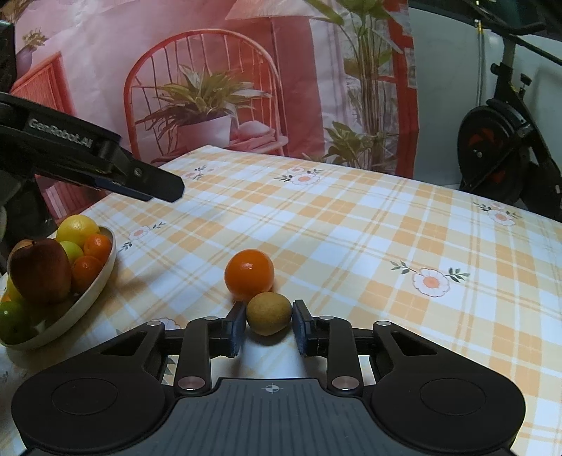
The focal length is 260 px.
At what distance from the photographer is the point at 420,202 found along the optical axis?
0.260m

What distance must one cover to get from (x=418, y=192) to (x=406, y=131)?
2.094ft

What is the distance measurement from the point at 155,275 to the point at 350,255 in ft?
0.583

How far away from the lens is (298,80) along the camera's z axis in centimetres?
60.0

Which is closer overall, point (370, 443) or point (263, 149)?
point (370, 443)

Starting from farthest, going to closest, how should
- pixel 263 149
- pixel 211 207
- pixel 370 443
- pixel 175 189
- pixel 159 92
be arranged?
pixel 263 149 → pixel 159 92 → pixel 211 207 → pixel 175 189 → pixel 370 443

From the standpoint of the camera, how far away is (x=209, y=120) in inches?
23.72

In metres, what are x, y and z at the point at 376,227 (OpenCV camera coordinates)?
(0.103, -0.017, 0.238)

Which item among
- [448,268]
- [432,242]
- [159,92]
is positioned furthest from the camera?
[159,92]

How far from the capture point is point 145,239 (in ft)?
0.942

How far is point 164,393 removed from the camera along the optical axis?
5.1cm

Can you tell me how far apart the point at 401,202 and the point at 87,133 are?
0.292 metres

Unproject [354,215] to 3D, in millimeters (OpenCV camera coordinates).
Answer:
(87, -30, 259)

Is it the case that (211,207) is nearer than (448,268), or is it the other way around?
(448,268)

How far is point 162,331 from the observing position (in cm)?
8.5

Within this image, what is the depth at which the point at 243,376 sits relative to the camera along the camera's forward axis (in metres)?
0.141

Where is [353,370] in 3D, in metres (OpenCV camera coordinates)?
(0.023, 0.034, 0.063)

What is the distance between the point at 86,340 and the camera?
173 mm

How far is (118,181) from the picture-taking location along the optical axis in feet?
0.394

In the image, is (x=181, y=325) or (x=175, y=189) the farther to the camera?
(x=181, y=325)

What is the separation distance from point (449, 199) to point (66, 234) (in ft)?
1.491

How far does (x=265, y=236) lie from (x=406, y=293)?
14.0 centimetres
